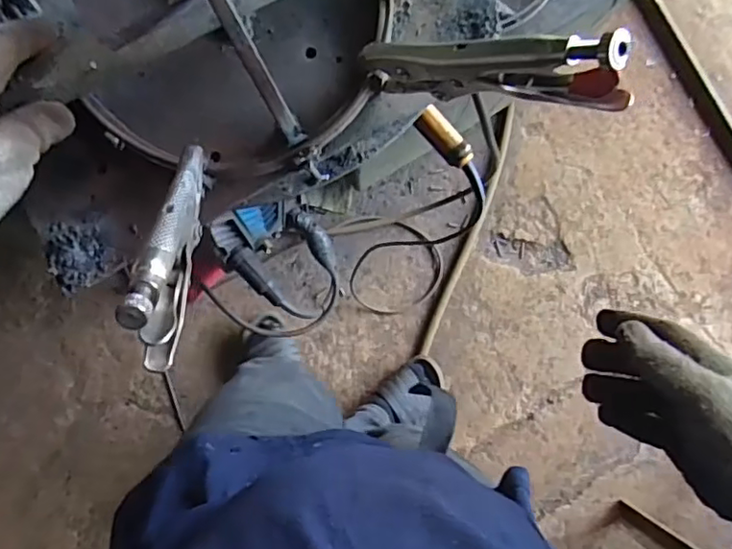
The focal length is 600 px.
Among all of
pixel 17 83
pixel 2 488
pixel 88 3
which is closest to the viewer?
pixel 88 3

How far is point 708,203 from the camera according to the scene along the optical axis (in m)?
1.254

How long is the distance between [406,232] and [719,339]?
685 mm

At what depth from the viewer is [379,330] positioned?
1250 millimetres

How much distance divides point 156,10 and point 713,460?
0.397 metres

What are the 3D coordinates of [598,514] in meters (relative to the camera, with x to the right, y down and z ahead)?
(0.476, 0.492, 1.229)

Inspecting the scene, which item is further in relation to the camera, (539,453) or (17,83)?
(539,453)

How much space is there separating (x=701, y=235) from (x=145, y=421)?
47.63 inches

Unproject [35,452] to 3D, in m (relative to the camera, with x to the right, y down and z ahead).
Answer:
(-0.666, 0.358, 1.209)

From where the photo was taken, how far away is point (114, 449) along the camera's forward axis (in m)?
1.219

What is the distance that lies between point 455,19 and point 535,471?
3.421ft

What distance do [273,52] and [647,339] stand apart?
0.313 m

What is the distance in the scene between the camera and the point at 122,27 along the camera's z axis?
1.059ft

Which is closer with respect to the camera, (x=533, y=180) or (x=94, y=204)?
(x=94, y=204)

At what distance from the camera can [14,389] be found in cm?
120.7

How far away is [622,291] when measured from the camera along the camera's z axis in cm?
125.7

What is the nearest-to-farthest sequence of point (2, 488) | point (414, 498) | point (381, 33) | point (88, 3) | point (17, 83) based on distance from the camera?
point (414, 498) < point (88, 3) < point (17, 83) < point (381, 33) < point (2, 488)

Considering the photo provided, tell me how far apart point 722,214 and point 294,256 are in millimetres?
896

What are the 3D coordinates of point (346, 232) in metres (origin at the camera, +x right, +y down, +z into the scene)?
(-0.041, -0.086, 1.244)

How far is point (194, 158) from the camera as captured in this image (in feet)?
1.142

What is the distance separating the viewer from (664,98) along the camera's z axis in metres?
1.278

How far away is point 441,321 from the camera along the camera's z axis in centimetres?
124.4
